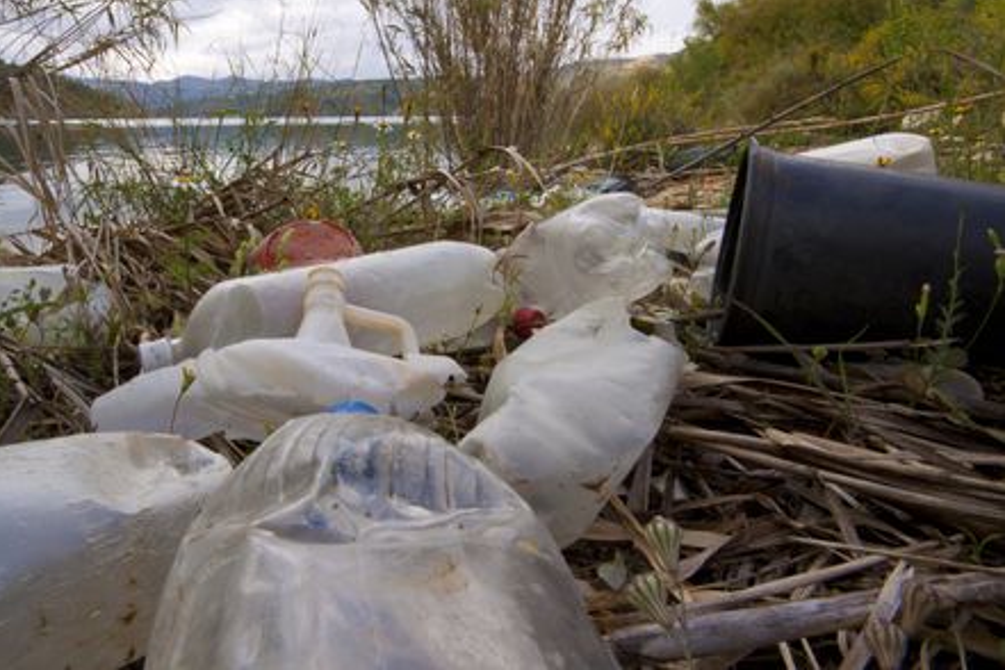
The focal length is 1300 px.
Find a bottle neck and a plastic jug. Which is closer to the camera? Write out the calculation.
Bottle neck: pixel (324, 308), depth ≈ 98.2 cm
Plastic jug: pixel (283, 377), depth ≈ 86.7 cm
Depths: 86.7 < 98.2
Closer to the camera: plastic jug
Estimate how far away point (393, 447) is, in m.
0.70
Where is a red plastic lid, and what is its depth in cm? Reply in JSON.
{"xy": [304, 244], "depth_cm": 117.0}
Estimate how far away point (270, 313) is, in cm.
102.7
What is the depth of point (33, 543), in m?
0.69
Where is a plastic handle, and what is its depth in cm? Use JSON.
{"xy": [383, 327], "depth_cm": 99.0}
